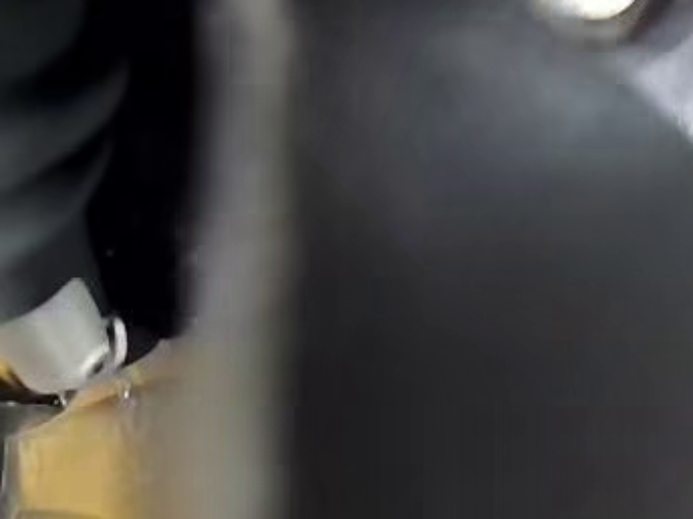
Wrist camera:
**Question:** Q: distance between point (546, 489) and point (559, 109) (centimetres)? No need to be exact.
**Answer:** Close to 5 cm.

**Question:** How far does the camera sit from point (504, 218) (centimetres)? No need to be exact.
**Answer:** 8 cm, roughly.

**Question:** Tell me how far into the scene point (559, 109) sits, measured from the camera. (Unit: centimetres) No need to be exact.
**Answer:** The camera is 9 cm from point (559, 109).

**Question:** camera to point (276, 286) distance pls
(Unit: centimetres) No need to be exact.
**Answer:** Roughly 7 cm from the viewpoint.

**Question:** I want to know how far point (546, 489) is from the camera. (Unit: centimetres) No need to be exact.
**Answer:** I'd say 7 cm.

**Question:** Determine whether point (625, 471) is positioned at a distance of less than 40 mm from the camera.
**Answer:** no

